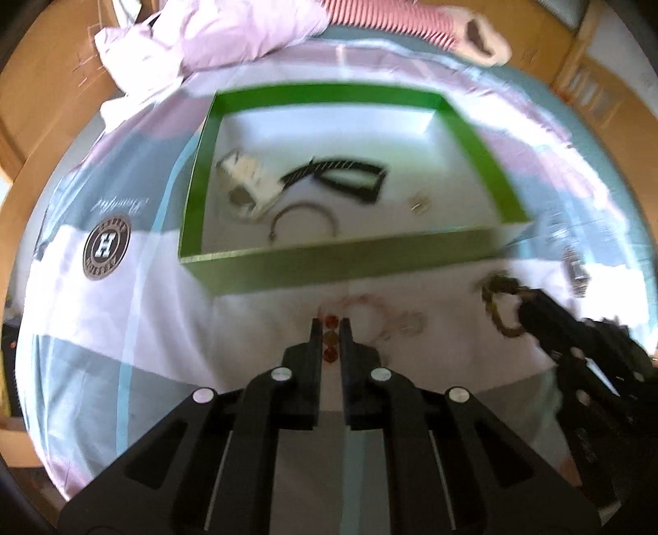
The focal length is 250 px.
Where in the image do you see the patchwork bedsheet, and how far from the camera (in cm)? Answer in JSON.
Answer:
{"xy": [123, 329], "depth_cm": 16.7}

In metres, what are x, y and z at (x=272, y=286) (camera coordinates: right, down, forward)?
(-0.042, 0.018, 0.188)

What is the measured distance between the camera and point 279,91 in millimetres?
223

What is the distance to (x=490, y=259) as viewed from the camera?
22.5cm

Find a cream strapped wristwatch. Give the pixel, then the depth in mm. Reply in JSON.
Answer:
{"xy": [246, 185], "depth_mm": 173}

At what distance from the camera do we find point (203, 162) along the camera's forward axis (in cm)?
17.8

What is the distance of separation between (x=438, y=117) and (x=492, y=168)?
0.12m

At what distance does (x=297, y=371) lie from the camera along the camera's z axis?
0.265 ft

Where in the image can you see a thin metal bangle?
(304, 216)

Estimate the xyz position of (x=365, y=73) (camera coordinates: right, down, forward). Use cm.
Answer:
(7.0, -36.1, 38.2)

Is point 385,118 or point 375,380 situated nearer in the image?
point 375,380

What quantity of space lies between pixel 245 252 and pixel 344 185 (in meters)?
0.13

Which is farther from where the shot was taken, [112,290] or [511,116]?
[511,116]

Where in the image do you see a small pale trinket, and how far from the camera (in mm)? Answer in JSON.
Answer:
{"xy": [419, 202], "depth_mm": 246}

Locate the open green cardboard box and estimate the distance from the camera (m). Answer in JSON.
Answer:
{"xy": [329, 263], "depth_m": 0.166}

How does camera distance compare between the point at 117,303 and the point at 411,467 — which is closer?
the point at 411,467

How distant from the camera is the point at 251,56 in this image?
1.235 ft

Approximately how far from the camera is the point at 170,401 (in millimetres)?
150

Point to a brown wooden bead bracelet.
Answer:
(499, 304)

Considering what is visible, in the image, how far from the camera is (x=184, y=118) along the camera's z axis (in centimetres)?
28.6

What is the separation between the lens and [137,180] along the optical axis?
234 millimetres

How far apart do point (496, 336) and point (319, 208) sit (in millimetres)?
209
